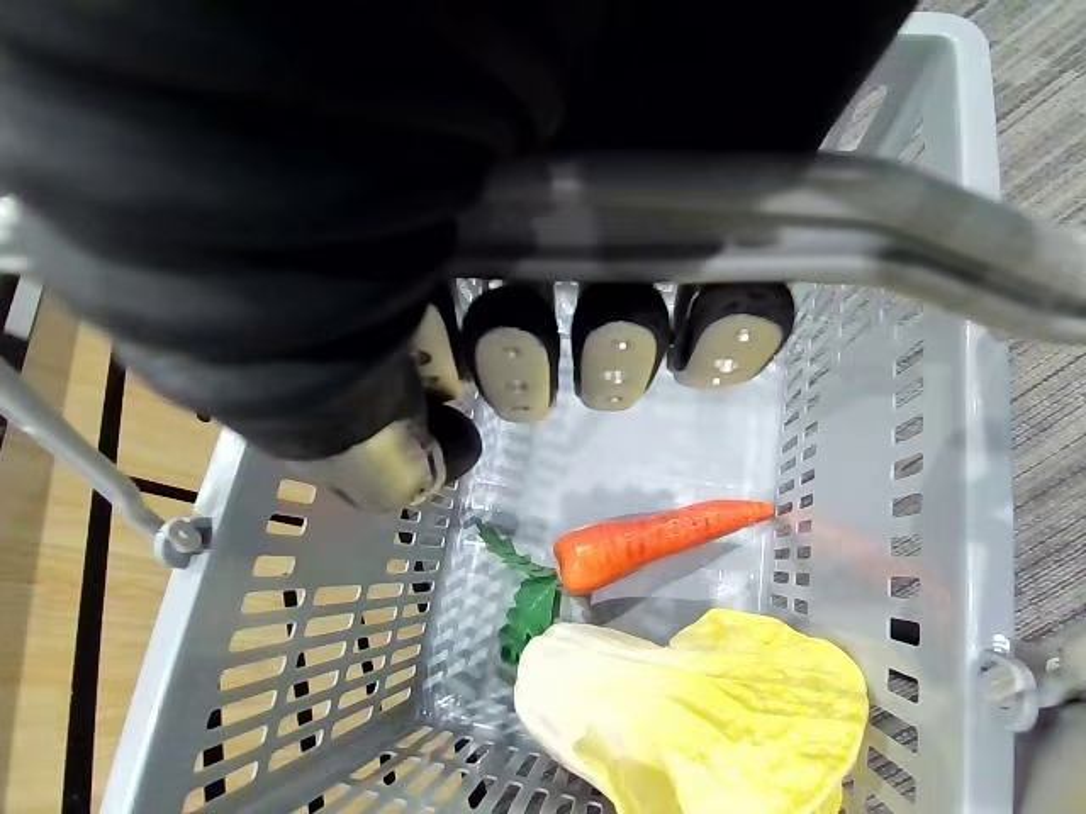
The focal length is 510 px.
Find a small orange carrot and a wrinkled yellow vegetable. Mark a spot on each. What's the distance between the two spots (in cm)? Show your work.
Small orange carrot: pixel (604, 551), depth ≈ 30.2 cm
Wrinkled yellow vegetable: pixel (696, 755), depth ≈ 20.4 cm
Gap in the image plane ≈ 6.1 cm
Depth gap = 30.2 - 20.4 = 9.8 cm
Distance = √(gap in the image plane² + depth gap²) = √(6.1² + 9.8²) = 11.5 cm
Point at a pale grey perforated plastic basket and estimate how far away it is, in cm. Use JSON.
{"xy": [323, 677], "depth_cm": 25.3}
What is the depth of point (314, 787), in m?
0.238
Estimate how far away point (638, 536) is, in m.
0.307
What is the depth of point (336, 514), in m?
0.242
